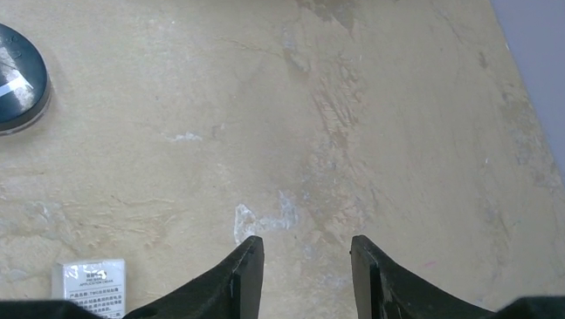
estimated depth of the spot at (391,199) (inches) = 14.6
estimated depth of the spot at (288,63) (inches) = 13.8
estimated depth of the spot at (172,38) (inches) = 12.2
estimated depth of the spot at (22,64) (inches) = 9.4
